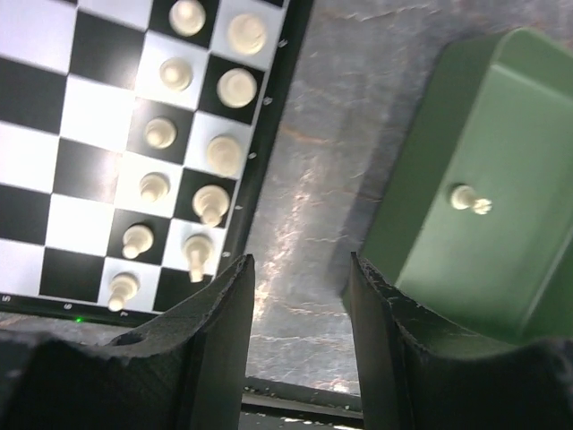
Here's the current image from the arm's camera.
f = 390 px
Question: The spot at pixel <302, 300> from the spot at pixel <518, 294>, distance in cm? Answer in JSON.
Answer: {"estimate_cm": 19.1}

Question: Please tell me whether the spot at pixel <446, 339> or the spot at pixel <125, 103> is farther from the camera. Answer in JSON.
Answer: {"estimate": "spot at pixel <125, 103>"}

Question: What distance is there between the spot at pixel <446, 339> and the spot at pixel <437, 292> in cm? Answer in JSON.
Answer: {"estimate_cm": 25.1}

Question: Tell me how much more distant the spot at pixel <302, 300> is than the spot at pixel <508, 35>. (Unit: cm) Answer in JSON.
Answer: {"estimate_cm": 9.6}

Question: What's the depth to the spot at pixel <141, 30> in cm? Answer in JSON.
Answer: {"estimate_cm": 19.6}

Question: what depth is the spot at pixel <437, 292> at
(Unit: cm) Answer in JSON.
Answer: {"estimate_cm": 30.1}

